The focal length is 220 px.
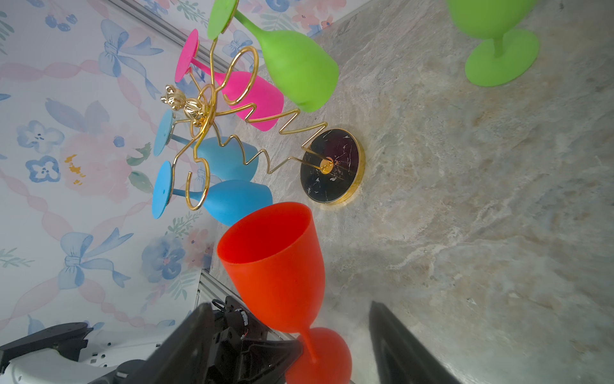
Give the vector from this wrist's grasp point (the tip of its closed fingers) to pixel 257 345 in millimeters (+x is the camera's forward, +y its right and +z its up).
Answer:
(169, -38, -126)

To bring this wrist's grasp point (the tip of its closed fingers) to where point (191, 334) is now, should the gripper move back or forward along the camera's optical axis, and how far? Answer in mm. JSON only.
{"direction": "back", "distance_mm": 20}

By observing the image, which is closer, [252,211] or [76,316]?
[252,211]

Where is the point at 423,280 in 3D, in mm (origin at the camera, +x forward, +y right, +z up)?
(323, 202, -125)

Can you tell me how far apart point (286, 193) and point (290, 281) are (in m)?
0.416

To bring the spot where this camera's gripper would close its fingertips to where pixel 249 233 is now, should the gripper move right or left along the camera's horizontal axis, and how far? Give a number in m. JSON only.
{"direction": "left", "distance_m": 0.038}

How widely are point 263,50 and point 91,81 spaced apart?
0.598 m

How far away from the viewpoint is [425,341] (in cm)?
31.0

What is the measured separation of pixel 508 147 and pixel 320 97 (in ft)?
0.845

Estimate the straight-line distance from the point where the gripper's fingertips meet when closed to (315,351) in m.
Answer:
0.173

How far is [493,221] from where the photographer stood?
11.03 inches

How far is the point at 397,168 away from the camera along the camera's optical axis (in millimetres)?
376

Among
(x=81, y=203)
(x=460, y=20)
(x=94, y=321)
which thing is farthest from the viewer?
(x=94, y=321)

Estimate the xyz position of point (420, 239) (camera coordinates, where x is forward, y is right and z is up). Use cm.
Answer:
(33.4, 20.4, -7.0)

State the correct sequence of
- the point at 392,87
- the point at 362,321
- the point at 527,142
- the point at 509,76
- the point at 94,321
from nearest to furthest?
the point at 527,142 → the point at 509,76 → the point at 362,321 → the point at 392,87 → the point at 94,321

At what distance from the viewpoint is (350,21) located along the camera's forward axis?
508 millimetres

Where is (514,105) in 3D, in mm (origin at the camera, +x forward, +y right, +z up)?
(285, 298, 107)

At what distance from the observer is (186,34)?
715 millimetres

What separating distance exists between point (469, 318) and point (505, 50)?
0.344 metres

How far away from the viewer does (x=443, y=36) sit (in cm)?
36.1

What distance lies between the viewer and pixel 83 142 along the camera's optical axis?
0.574 meters

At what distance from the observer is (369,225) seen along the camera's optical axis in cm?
39.5

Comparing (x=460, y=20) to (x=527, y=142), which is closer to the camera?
(x=460, y=20)

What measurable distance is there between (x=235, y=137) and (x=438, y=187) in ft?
1.047

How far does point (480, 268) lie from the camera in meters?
0.282

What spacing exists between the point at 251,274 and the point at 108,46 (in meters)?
0.802

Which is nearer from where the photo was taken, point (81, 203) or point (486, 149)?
point (486, 149)
